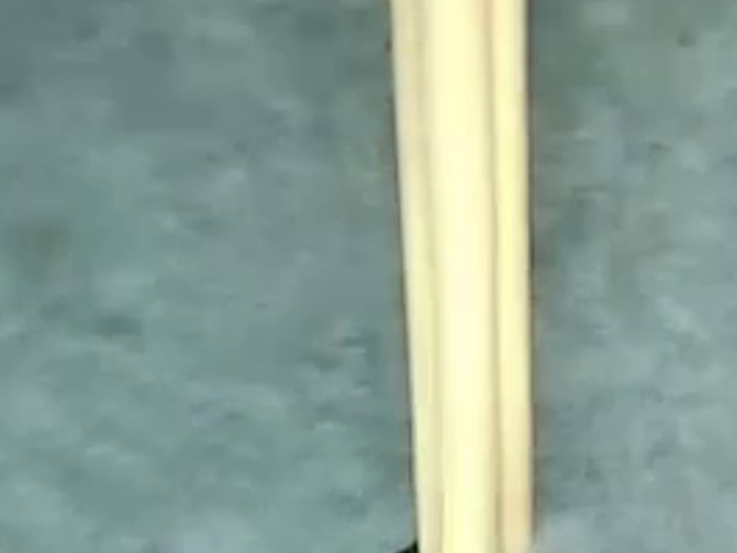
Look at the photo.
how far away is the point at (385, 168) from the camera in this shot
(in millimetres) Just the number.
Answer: 130
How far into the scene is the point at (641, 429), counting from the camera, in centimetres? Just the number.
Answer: 13.0
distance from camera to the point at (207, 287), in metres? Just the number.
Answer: 0.138
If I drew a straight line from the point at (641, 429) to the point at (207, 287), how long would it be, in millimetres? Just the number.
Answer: 49
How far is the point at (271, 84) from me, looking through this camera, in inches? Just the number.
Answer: 5.1
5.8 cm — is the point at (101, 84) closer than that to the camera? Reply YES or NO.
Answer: NO
